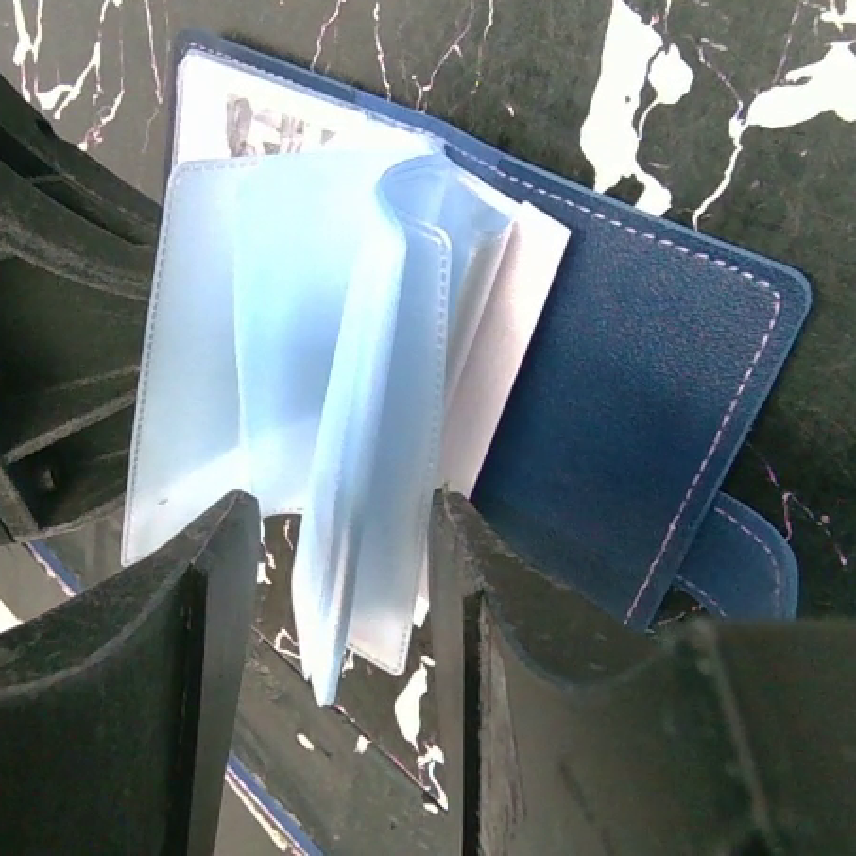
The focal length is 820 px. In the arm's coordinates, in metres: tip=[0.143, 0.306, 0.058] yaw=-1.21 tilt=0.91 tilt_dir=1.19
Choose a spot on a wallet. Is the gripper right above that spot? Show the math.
Wallet: at (342, 205)
Going straight down, the gripper lands at: (337, 507)
Offset right in the picture: about -0.006 m
Offset up in the picture: about 0.052 m
Picture right, in the arm's axes = (cos(yaw), sin(yaw)) = (cos(-1.21), sin(-1.21)) = (0.353, -0.936)
Picture up, in the arm's axes = (-sin(yaw), cos(yaw)) = (0.936, 0.353)
Move = offset right * picture right + offset up * picture up = -0.006 * (0.353, -0.936) + 0.052 * (0.936, 0.353) = (0.047, 0.024) m
Goal = tip + move = (0.143, 0.306) + (0.047, 0.024) = (0.190, 0.330) m
Length of the move = sqrt(0.047^2 + 0.024^2) = 0.053 m
Lined up (within 0.02 m)? 0.053 >= 0.02, so no
